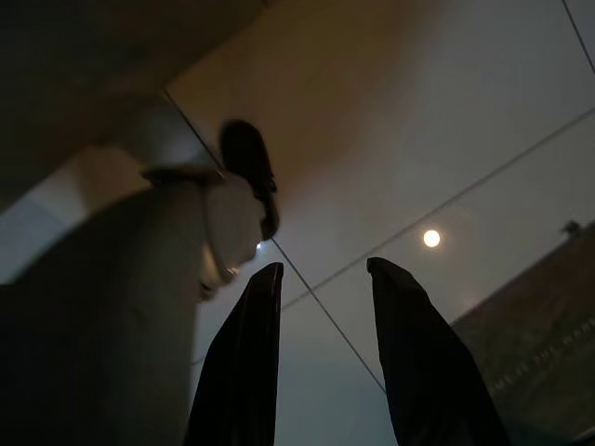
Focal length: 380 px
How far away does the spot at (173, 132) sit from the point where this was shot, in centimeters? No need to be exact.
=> 54 centimeters
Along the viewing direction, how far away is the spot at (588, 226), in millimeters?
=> 599 millimeters
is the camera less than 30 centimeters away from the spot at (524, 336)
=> no
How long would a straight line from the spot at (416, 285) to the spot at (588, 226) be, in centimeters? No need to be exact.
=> 67 centimeters
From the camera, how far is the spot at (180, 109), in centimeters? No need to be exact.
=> 53 centimeters
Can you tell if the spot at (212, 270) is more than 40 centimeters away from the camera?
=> no
